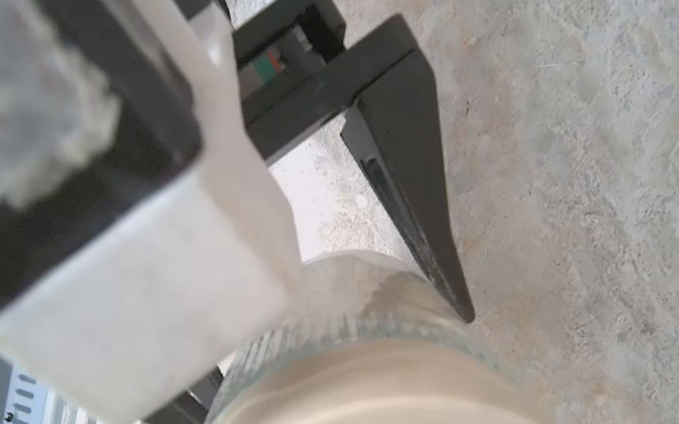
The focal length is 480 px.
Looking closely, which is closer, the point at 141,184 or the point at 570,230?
the point at 141,184

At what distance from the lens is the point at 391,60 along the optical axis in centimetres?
12.9

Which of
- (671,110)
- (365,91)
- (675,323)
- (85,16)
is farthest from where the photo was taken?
(671,110)

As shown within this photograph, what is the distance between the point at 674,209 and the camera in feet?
0.863

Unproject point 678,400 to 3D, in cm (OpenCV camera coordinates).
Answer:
(18.3, 9.5, 24.5)

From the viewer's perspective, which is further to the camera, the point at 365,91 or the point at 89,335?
the point at 365,91

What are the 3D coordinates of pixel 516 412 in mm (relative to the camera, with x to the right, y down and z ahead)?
(25, 26, 64)

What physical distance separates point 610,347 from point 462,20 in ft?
0.683

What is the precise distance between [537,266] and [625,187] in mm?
64

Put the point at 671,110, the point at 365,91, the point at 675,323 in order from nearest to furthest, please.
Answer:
the point at 365,91
the point at 675,323
the point at 671,110

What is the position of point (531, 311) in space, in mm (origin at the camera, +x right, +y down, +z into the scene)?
(113, 56, 275)

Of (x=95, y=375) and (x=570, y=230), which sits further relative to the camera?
(x=570, y=230)

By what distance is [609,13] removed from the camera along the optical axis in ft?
0.962

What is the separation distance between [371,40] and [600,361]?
0.226 metres

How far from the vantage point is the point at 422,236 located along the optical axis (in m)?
0.143

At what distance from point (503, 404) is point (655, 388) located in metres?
0.246

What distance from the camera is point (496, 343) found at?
278 mm

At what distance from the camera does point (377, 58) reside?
5.06 inches

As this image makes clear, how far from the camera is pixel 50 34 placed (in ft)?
0.149

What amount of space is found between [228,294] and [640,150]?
0.944ft

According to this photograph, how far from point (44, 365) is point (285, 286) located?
2.9 cm

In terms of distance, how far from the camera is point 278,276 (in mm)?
60

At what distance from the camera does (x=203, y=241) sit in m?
0.055
